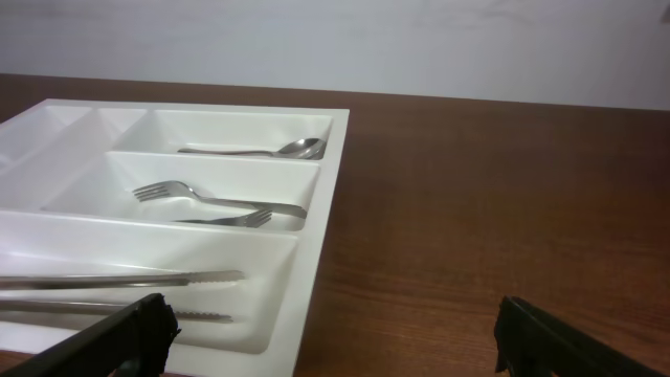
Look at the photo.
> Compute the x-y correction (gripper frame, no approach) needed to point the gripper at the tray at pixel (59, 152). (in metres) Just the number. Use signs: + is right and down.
-0.322, 0.055
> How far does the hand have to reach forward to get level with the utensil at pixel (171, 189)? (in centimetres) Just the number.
28.0
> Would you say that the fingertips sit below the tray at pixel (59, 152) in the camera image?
yes
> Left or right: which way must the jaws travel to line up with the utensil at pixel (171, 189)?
left
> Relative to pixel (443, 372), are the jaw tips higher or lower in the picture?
higher
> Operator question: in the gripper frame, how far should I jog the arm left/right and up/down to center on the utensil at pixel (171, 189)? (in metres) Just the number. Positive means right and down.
-0.187, 0.092
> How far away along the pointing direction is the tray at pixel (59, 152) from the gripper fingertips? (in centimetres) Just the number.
30.1
